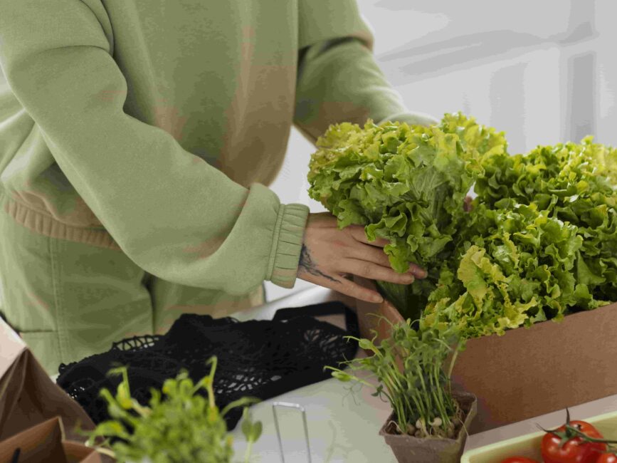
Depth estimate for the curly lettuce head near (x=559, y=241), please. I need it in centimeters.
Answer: Depth: 134.3 cm.
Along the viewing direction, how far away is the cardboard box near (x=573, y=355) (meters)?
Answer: 1.361 m, roughly.
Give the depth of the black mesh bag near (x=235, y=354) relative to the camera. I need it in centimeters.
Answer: Roughly 143.0 cm.
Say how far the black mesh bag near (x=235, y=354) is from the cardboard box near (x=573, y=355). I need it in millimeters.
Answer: 370 mm or so.
